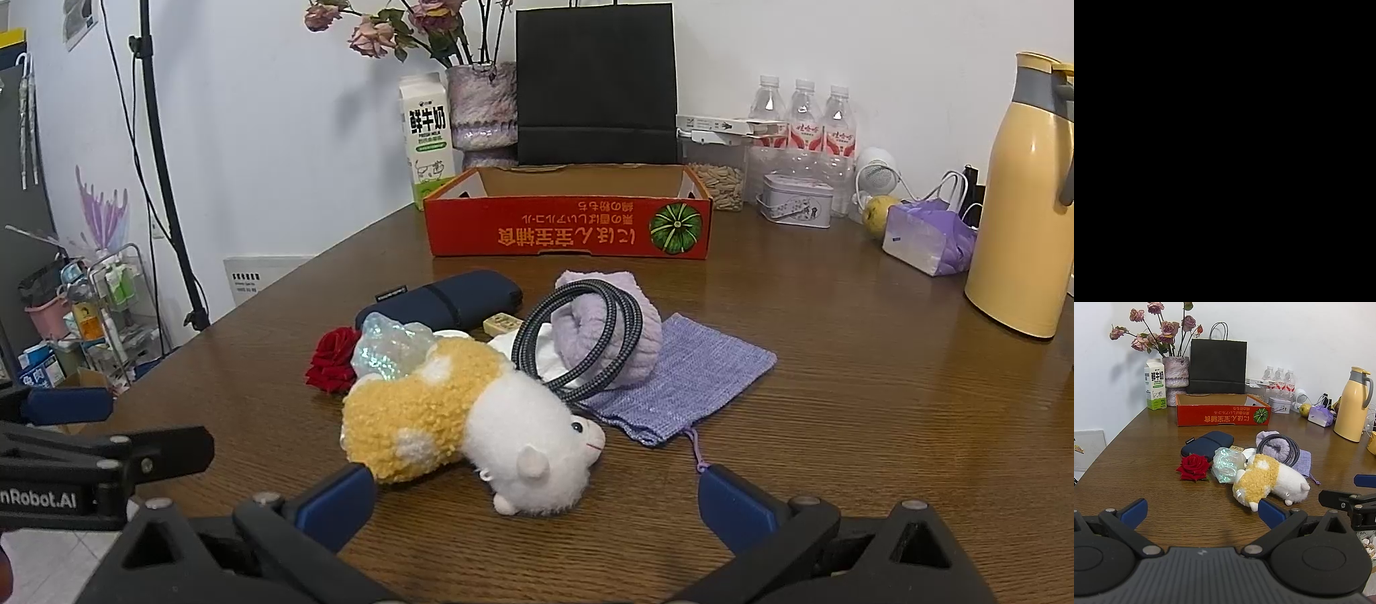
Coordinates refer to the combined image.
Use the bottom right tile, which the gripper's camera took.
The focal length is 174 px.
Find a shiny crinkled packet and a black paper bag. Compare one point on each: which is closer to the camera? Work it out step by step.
Shiny crinkled packet: pixel (1227, 464), depth ≈ 28.2 cm
Black paper bag: pixel (1218, 367), depth ≈ 69.6 cm
Compare the depths: 28.2 < 69.6
Closer to the camera: shiny crinkled packet
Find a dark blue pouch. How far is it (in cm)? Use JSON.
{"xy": [1207, 445], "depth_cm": 37.9}
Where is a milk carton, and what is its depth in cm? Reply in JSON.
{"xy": [1155, 386], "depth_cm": 68.9}
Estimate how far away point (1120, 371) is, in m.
0.78
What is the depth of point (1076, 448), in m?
1.00
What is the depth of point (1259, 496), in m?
0.23
